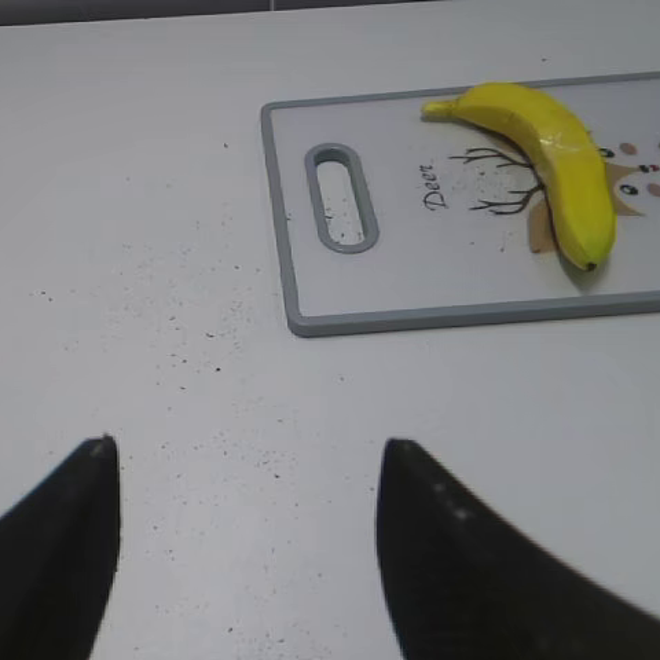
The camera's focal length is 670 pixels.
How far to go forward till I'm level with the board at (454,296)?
Approximately 28.8 centimeters
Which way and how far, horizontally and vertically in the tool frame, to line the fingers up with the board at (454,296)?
12.9 centimeters to the right, 6.4 centimeters down
